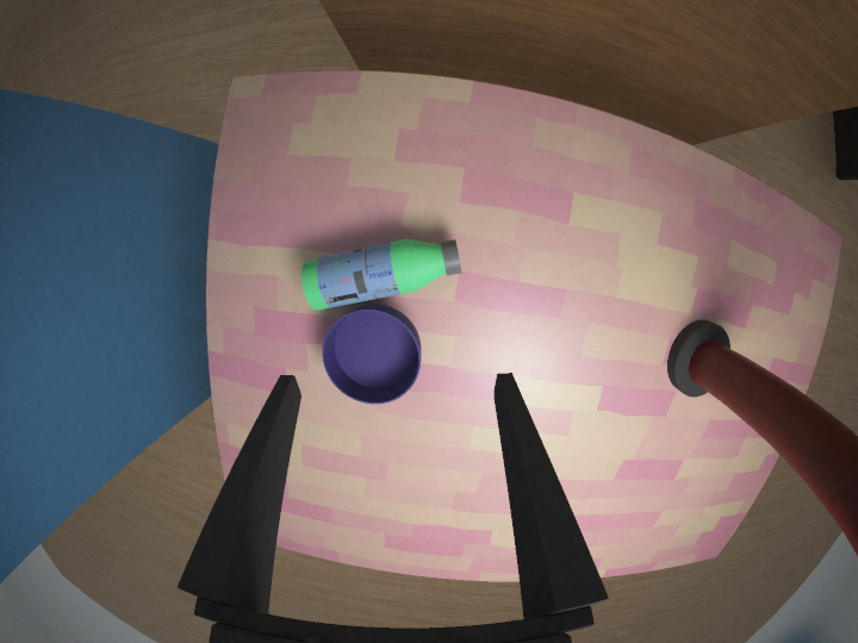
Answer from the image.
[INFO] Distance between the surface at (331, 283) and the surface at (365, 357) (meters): 0.093
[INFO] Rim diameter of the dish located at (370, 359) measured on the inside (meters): 0.089
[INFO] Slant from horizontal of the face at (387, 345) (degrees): 0
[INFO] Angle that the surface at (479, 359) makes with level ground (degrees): 0
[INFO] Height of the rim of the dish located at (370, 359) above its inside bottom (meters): 0.029
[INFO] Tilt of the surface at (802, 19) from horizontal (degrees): 90
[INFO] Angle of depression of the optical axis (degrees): 76
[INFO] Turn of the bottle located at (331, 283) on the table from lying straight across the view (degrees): 11
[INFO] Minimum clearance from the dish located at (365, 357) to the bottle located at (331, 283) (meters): 0.006
